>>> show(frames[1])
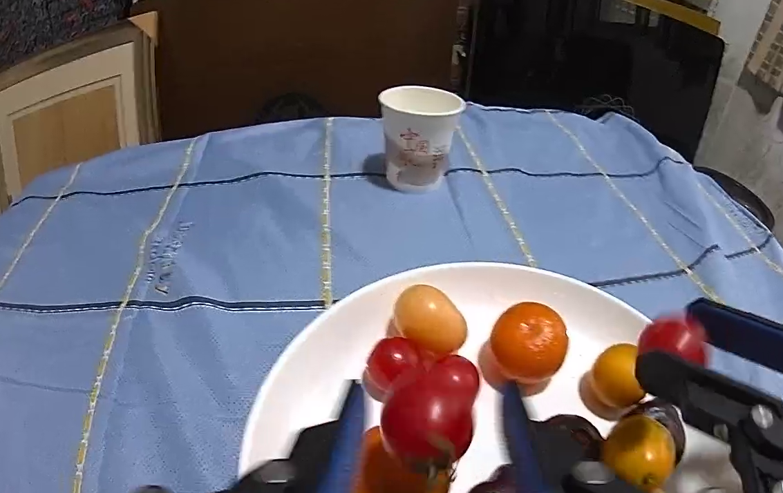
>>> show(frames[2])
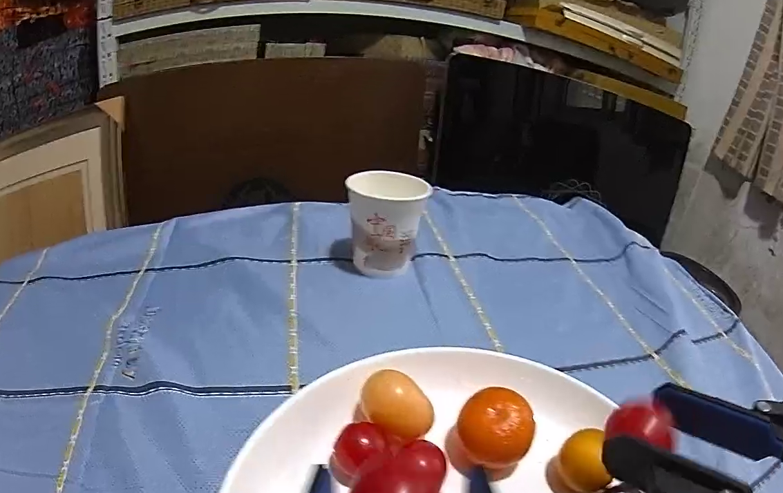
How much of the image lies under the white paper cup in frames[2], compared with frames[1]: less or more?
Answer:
less
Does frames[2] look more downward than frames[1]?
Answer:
no
